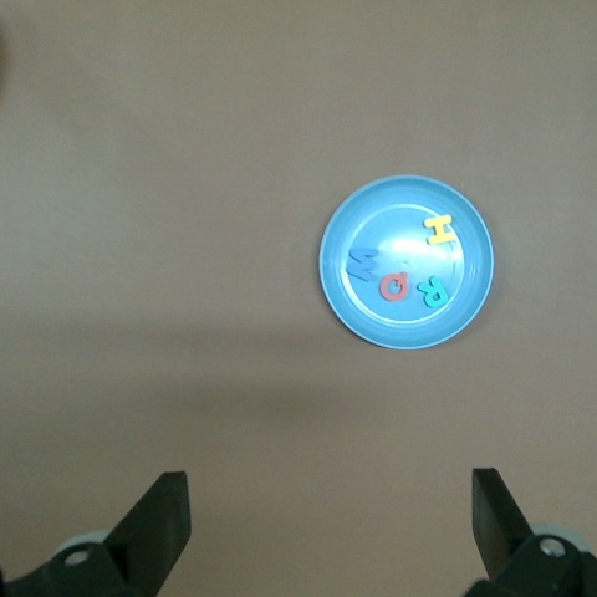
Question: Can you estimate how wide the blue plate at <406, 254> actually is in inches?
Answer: Roughly 7.7 inches.

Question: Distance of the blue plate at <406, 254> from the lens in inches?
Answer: Around 22.2 inches.

